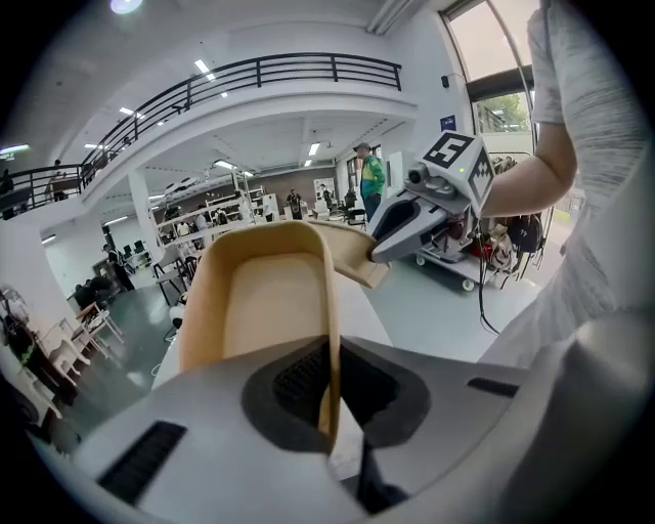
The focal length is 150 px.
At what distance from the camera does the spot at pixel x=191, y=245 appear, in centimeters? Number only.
284.8

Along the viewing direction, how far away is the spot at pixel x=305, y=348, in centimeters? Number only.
8.4

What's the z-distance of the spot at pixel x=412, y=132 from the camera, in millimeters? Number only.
2168

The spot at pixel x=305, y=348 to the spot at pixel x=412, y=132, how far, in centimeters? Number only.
363.0

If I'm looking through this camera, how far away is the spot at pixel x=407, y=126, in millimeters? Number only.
2204

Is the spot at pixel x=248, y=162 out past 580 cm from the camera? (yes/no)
no

